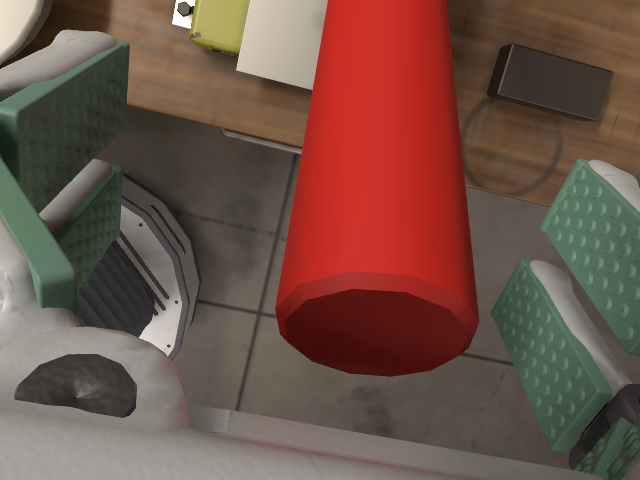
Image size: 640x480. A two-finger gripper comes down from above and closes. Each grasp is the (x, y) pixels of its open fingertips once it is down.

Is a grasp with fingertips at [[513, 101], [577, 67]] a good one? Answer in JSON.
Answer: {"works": false, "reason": "too_narrow"}

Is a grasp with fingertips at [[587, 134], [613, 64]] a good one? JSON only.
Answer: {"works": false, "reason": "slips"}

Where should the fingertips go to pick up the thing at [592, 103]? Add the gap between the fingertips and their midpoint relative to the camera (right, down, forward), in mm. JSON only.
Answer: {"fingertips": [[533, 120], [556, 48]], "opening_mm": 72, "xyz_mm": [229, -158, 534]}

